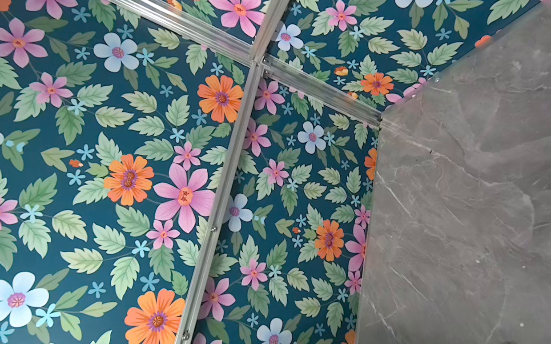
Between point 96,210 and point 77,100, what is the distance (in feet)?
0.728

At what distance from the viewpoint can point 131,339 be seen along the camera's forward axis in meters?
0.588

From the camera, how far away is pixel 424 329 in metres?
0.505

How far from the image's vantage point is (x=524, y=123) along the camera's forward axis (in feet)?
1.498

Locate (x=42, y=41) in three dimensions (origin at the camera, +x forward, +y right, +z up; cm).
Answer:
(68.1, -47.5, 24.7)

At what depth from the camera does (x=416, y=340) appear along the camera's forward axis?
0.511m

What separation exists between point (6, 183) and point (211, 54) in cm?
50.1

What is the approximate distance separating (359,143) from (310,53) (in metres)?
0.291

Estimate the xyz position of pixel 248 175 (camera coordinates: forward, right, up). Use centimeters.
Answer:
(76.5, -6.2, -1.1)

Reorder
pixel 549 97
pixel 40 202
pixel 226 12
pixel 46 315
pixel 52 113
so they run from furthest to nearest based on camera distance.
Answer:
pixel 226 12, pixel 52 113, pixel 40 202, pixel 46 315, pixel 549 97

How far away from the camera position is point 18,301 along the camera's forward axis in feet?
1.799

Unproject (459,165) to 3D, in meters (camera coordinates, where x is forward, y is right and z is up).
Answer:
(0.551, 0.354, 0.011)

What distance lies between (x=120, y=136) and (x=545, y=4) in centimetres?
83.6

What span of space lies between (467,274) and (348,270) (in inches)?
13.98

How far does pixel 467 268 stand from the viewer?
0.467 meters

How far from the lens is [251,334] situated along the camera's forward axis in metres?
0.665

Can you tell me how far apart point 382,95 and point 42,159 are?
805 millimetres

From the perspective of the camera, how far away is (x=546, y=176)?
1.308 feet

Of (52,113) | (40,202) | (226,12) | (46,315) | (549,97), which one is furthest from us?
(226,12)

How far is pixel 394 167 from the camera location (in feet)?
2.414

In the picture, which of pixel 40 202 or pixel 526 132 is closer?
pixel 526 132

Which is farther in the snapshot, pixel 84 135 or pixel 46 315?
pixel 84 135

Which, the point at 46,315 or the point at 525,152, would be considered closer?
the point at 525,152
